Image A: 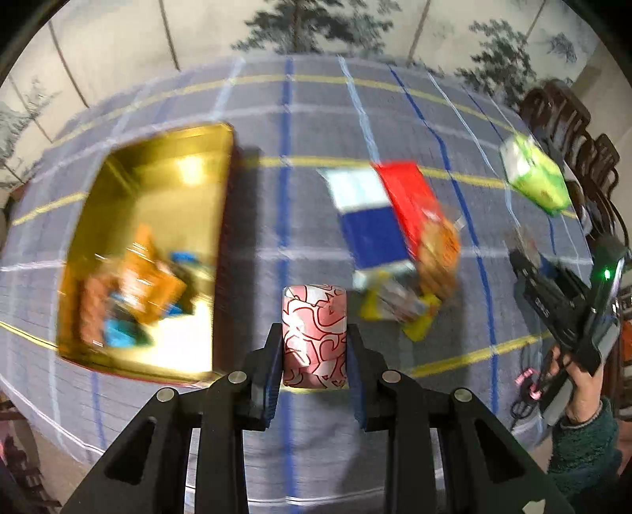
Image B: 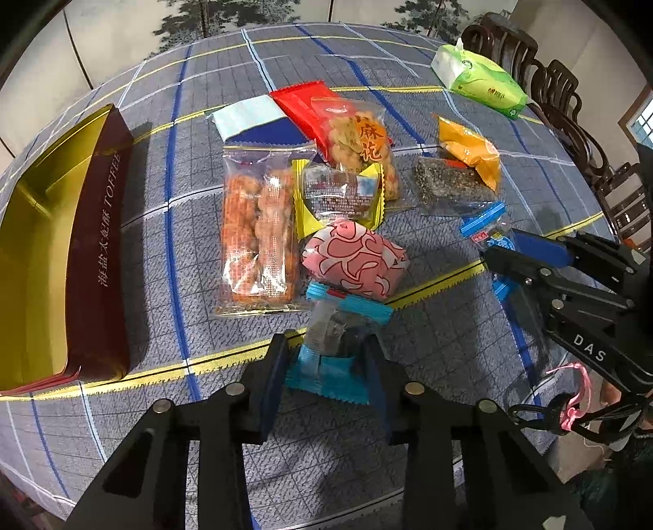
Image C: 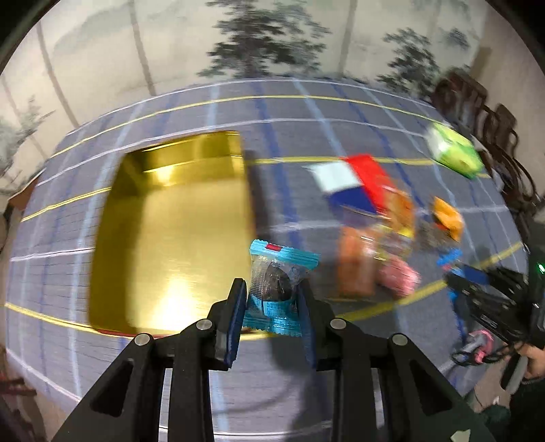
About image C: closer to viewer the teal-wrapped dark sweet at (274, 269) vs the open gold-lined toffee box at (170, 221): the teal-wrapped dark sweet
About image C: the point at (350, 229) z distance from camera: 20.3 cm
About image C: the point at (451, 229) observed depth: 20.7 cm
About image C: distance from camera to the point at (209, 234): 23.1 cm
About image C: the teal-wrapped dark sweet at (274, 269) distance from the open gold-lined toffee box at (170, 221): 17.9 cm
